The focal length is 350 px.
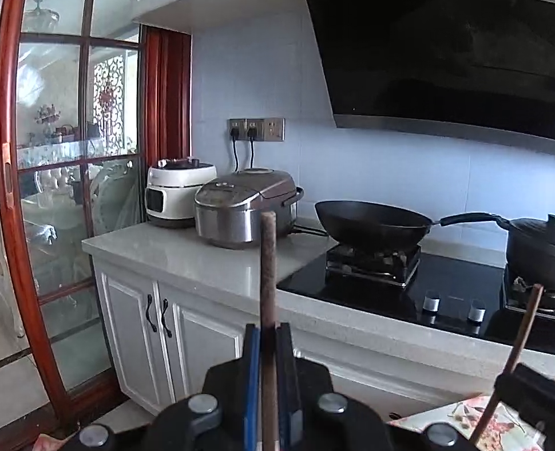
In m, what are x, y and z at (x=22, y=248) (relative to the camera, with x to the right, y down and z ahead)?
(-0.897, 0.065, 1.010)

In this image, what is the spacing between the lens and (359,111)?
1.018 meters

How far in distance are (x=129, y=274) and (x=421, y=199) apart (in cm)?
96.4

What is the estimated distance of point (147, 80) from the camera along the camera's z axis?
4.578ft

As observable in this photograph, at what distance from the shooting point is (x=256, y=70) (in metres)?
1.308

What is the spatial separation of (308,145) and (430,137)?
1.444 ft

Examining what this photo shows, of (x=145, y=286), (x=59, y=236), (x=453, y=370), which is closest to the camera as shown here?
(x=453, y=370)

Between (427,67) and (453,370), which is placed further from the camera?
(427,67)

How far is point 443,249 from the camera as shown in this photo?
104.9 centimetres

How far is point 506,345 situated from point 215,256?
2.579 feet

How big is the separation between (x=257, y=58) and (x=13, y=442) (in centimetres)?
193.1

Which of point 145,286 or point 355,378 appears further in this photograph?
point 145,286

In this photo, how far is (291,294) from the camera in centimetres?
77.2

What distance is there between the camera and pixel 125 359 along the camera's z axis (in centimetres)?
120.6

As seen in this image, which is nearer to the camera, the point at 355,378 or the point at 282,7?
the point at 355,378

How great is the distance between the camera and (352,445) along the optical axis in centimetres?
6.0

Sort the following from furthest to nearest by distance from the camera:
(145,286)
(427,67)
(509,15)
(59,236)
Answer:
1. (59,236)
2. (145,286)
3. (427,67)
4. (509,15)

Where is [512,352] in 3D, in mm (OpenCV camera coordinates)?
(125, 64, 147)

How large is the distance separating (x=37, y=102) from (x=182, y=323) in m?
0.965

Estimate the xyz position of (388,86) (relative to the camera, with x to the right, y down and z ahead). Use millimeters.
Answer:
(315, -398, 916)

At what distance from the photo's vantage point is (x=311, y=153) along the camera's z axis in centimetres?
125.9

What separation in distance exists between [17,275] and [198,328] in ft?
2.395

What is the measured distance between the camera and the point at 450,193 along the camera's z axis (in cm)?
102.9
